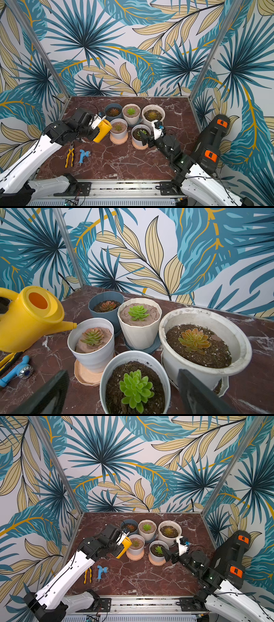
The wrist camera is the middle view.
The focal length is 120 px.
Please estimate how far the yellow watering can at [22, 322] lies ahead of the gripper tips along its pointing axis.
125mm

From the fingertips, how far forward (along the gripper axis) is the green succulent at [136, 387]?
65mm

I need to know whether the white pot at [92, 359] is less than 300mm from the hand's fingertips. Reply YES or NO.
YES

